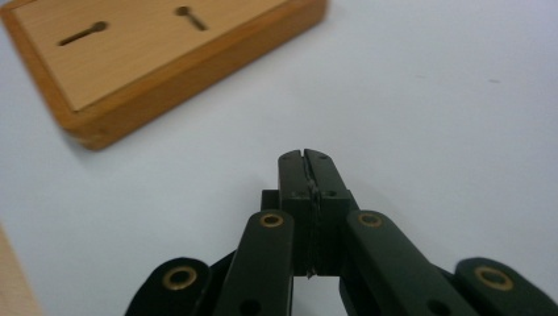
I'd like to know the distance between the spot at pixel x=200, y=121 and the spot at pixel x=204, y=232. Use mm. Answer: Approximately 60 millimeters
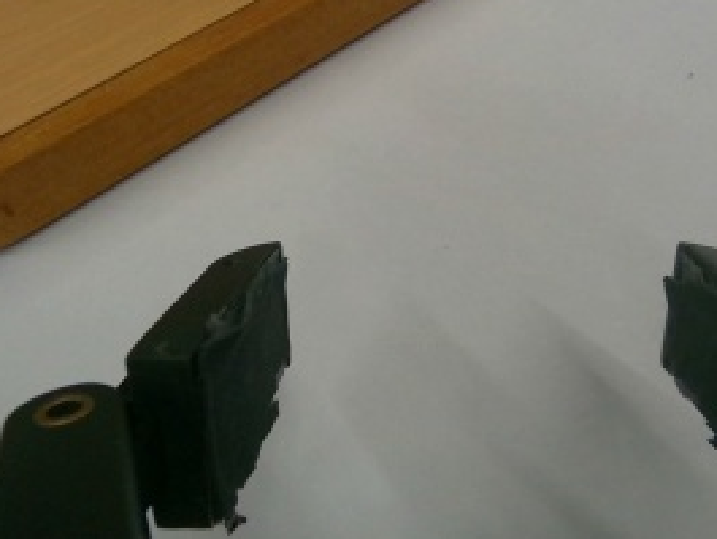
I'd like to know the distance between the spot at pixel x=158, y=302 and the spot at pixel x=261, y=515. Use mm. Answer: Approximately 52 millimeters
